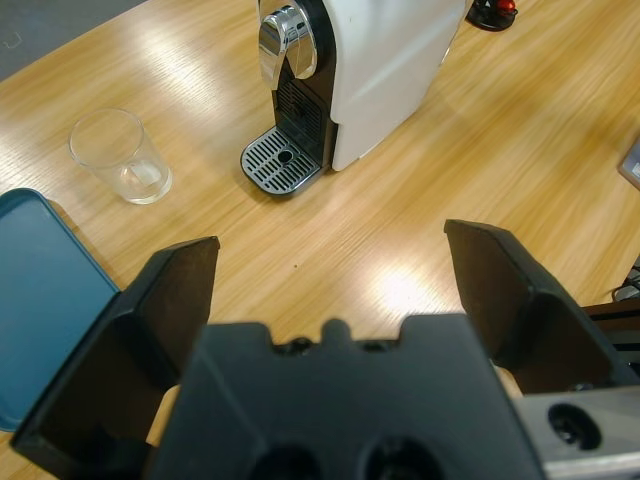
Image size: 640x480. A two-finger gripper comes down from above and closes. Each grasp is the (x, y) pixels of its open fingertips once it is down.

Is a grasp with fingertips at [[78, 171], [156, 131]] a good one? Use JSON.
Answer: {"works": true}

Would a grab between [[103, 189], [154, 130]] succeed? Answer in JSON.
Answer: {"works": true}

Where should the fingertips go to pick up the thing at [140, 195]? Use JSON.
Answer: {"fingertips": [[82, 178], [155, 130]]}

